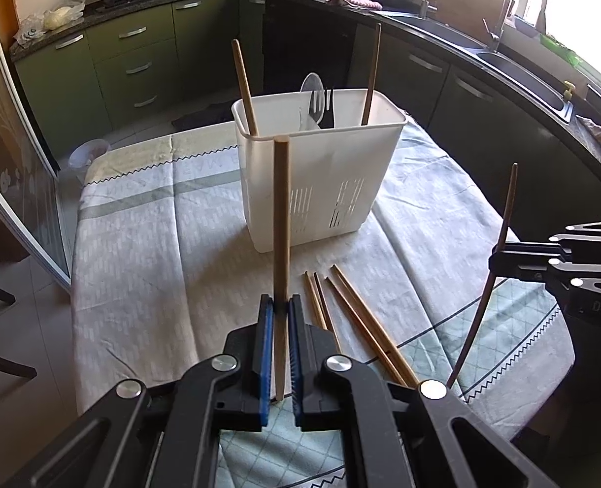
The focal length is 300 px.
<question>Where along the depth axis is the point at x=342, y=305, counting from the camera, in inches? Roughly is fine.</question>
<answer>Looks like 12 inches.</answer>
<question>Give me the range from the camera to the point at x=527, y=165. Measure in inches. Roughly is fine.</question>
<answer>Approximately 27 inches.</answer>
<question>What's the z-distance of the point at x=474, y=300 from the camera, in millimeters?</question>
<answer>The depth is 324 millimeters.</answer>
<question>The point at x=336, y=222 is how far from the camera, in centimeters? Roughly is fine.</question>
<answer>33 centimeters from the camera.</answer>
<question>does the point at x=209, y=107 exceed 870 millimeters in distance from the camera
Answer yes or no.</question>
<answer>yes</answer>
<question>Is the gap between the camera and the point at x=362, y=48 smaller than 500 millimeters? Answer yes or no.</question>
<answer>no</answer>
